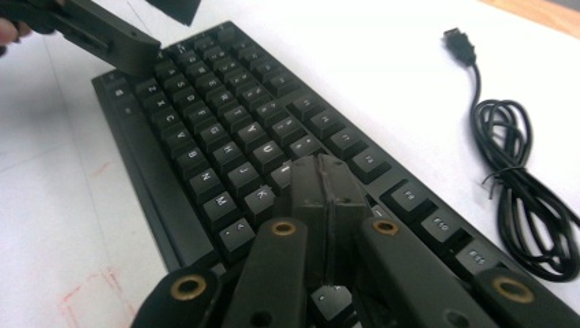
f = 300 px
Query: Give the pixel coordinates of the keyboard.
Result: (205,137)
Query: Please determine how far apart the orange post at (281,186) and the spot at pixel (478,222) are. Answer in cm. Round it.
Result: I can't tell, because I don't see any orange post.
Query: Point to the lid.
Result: I'd need a view that shows the lid, and this one doesn't.
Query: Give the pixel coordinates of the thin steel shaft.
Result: I can't tell, because I don't see any thin steel shaft.
